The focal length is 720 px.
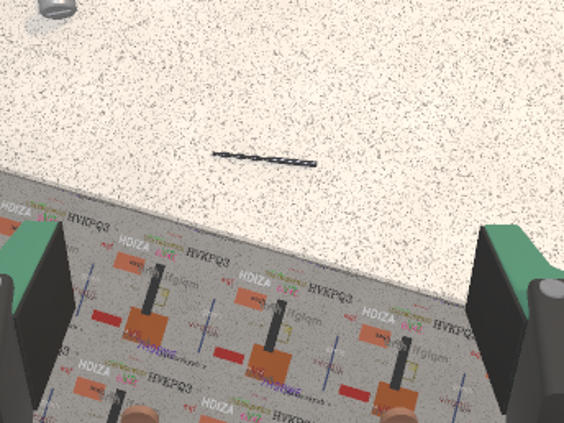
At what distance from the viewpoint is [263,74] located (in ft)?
1.220

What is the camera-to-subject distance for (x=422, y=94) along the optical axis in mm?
370

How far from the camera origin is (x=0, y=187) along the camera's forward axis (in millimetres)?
1178

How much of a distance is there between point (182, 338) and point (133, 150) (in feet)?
2.683

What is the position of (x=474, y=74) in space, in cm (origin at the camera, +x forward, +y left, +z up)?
(37.1, -10.0, 7.1)

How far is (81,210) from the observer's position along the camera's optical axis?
1.172m

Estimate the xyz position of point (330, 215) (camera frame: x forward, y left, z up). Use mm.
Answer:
(363, -24, -2)

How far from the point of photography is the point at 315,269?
45.58 inches

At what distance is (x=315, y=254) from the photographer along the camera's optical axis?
14.22 inches

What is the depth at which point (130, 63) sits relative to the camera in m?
0.373

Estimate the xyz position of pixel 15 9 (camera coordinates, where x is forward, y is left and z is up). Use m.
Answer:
(0.377, 0.143, 0.108)

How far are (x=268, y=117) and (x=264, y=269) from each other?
2.632 ft

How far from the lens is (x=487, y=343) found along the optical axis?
0.137 m

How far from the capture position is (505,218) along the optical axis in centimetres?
36.2
